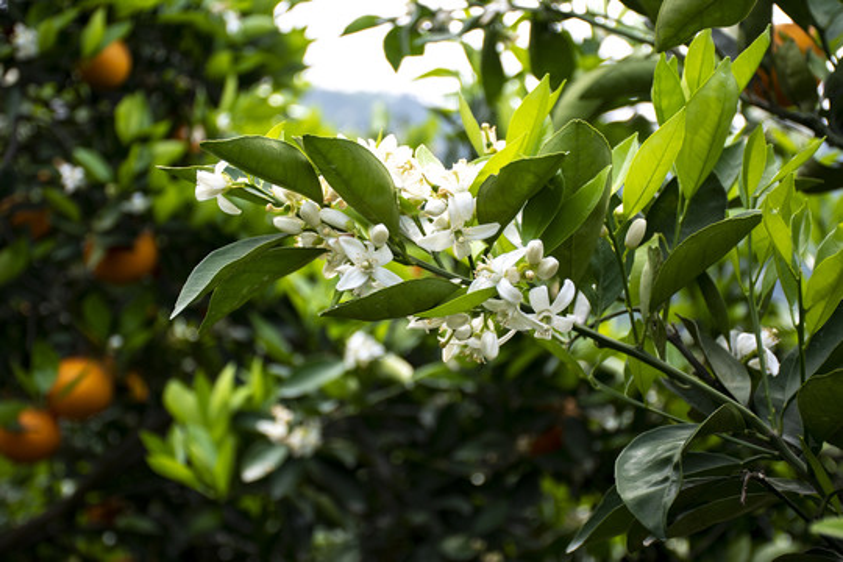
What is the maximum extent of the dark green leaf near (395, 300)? 0.072 metres
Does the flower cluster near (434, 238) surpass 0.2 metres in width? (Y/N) N
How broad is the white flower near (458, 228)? 0.036 metres
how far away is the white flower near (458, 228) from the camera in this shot 0.691 metres
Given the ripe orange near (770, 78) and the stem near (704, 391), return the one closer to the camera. the stem
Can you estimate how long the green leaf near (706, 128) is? 0.079 metres
